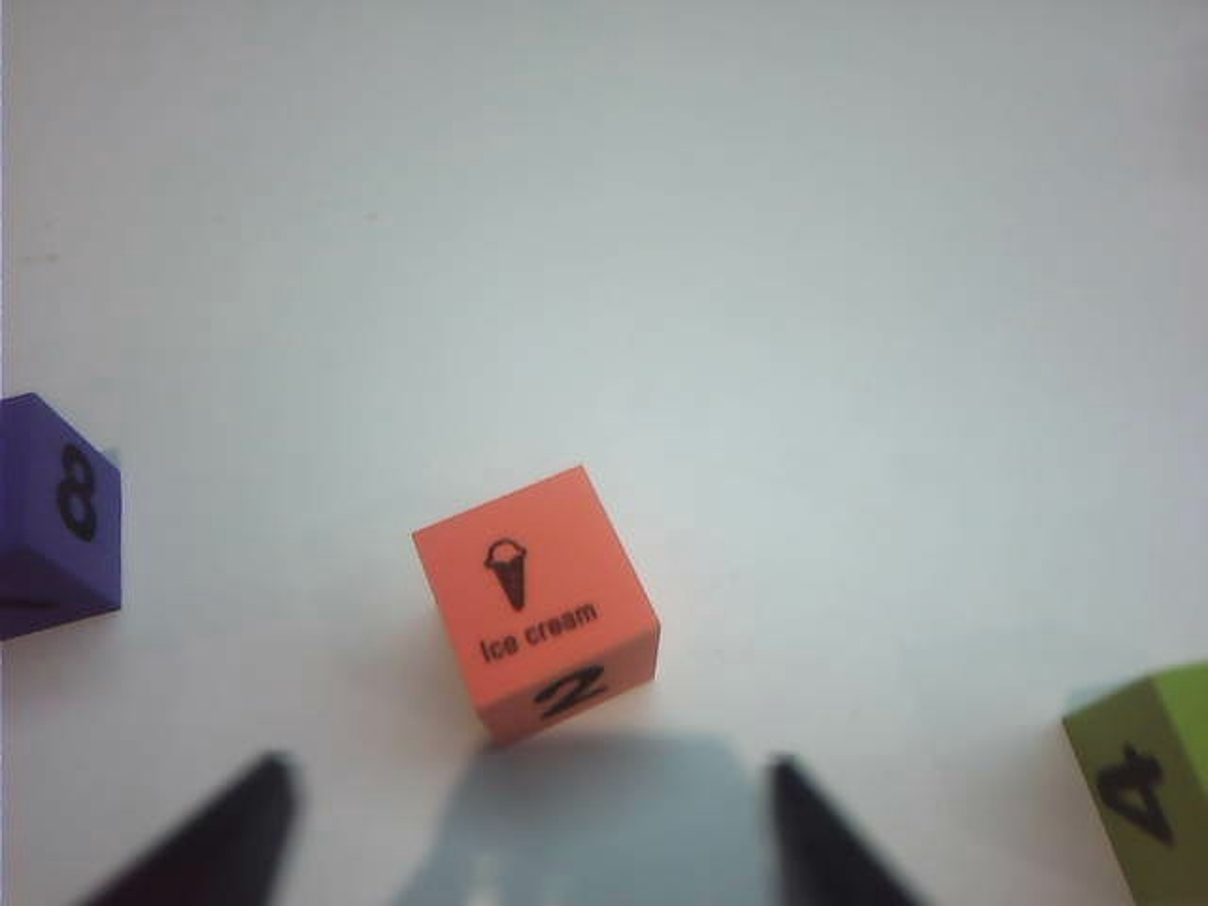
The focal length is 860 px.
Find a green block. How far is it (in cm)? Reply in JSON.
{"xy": [1139, 740], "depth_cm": 21.9}
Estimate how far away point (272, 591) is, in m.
0.274
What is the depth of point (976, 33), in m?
0.405
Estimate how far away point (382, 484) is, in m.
0.292
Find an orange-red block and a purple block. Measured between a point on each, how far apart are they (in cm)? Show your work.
Orange-red block: at (552, 623), depth ≈ 21.5 cm
Purple block: at (61, 489), depth ≈ 25.3 cm
Difference in the image plane ≈ 15.0 cm
Depth difference = 25.3 − 21.5 = 3.8 cm
Straight-line distance = √(difference in the image plane² + depth difference²) = √(15.0² + 3.8²) = 15.5 cm
